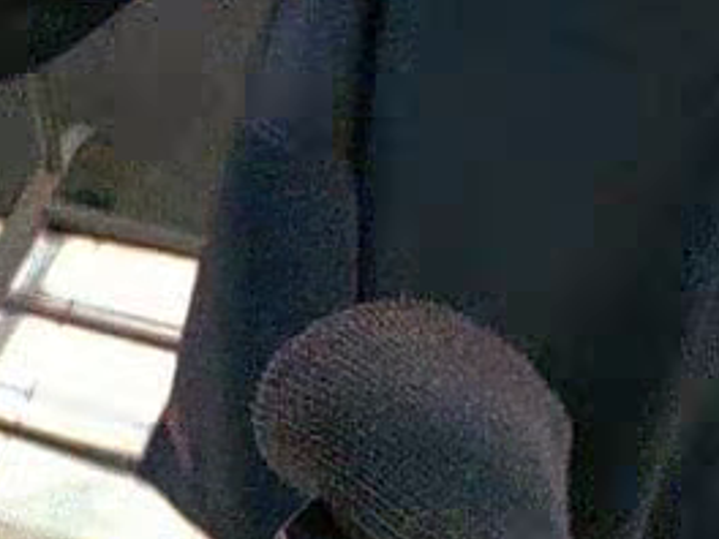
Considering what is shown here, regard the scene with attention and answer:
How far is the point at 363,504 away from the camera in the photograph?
0.293ft

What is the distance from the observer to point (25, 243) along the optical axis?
1042 millimetres

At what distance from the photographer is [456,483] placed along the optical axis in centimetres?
9.0

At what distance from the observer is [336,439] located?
0.099 meters

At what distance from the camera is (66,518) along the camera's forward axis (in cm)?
88.7

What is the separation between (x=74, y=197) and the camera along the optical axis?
111.4cm
